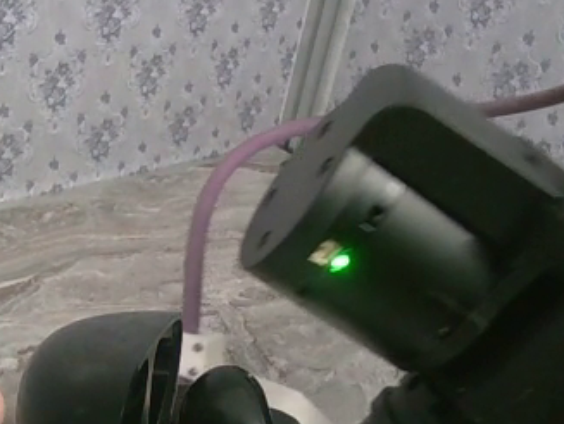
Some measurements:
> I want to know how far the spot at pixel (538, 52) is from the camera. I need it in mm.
744 mm from the camera.
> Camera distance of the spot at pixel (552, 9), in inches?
About 29 in from the camera.
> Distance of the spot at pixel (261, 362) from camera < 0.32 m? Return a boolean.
false
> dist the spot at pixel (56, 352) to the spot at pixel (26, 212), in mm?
Around 591 mm, point to point.
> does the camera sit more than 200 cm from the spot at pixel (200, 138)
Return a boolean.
false
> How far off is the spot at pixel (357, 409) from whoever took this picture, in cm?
49 cm, roughly.
